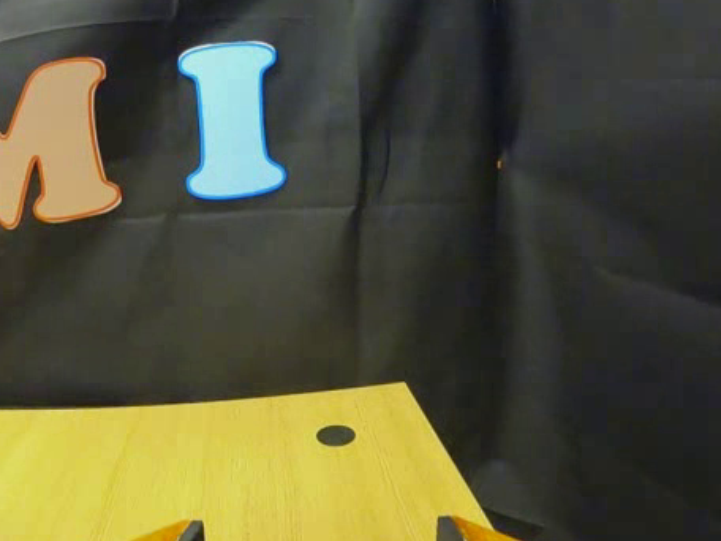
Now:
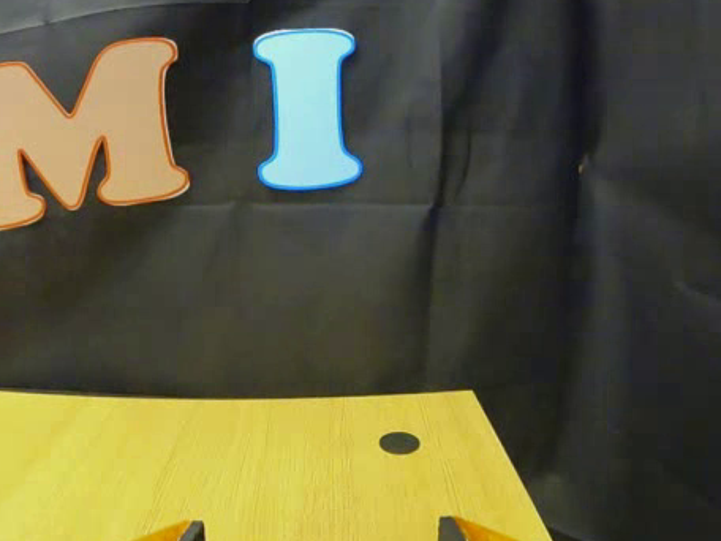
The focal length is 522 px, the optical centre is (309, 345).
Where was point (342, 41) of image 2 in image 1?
[263, 54]
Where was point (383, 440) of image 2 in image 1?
[320, 434]
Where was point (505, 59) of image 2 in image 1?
[422, 62]
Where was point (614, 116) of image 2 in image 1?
[531, 112]
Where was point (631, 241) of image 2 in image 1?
[552, 231]
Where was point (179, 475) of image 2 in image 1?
[127, 479]
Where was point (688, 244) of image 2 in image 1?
[608, 231]
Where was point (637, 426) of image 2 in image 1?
[572, 408]
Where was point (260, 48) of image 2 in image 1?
[184, 63]
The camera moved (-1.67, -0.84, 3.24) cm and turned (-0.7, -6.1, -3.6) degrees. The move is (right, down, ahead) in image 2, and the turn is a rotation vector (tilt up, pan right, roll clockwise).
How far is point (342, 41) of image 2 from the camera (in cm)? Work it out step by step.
Same point in image 1: (263, 54)
Lens distortion: too large to triangulate
Depth by eye: about 71.7 cm
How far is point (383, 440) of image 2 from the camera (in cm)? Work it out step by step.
Same point in image 1: (320, 434)
Lens distortion: too large to triangulate
Depth by eye: about 75.4 cm
